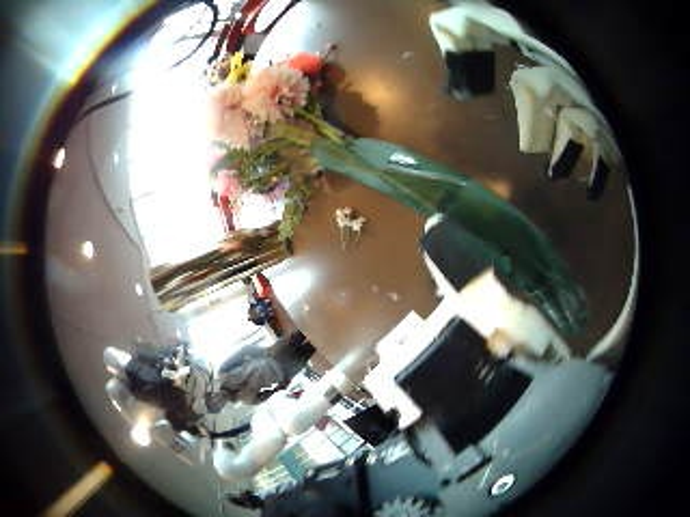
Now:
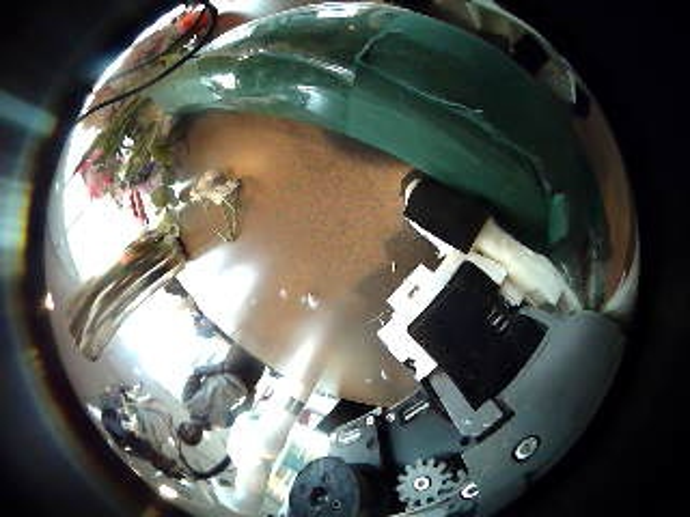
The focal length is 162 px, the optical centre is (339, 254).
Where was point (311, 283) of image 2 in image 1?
[401, 285]
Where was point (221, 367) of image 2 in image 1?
[266, 351]
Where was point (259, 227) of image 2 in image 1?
[374, 247]
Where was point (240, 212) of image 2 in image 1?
[362, 236]
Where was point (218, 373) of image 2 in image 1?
[262, 357]
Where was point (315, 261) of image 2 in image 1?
[406, 272]
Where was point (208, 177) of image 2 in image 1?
[345, 211]
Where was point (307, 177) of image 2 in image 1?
[412, 229]
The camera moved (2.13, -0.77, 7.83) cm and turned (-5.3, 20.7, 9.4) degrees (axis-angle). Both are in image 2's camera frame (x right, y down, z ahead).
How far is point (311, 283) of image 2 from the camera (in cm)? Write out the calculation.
In image 1: (401, 285)
Lens distortion: small
Corrected for the turn = (401, 285) rotated by (5.3, -20.7, -9.4) degrees = (342, 263)
Parallax in x = 342 − 311 = 31 px
Pixels from centre = 342 − 339 = 3 px
Depth = (focal length × move right − pixels from centre × move ahead) / parallax = (162 × 2.13 − 3 × 7.83) / 31 = (345.06 − 23.49) / 31 = 321.57 / 31 = 10.4 cm
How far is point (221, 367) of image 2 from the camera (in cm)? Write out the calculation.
In image 1: (266, 351)
Lens distortion: too large to triangulate
Estimated depth ≈ 87.3 cm
